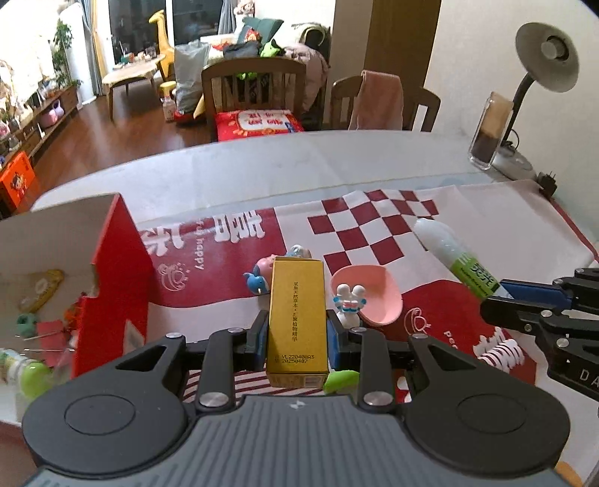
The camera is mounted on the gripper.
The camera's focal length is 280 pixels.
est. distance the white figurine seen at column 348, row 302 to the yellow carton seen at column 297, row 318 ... 118 mm.
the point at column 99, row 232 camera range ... 241 mm.
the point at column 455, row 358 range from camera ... 78 mm.
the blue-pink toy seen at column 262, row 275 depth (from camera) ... 265 mm.
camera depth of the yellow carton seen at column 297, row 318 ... 131 mm.
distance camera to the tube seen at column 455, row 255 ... 153 mm.
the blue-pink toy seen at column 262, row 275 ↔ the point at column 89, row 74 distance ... 4755 mm.
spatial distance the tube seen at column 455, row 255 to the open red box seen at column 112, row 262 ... 250 mm.
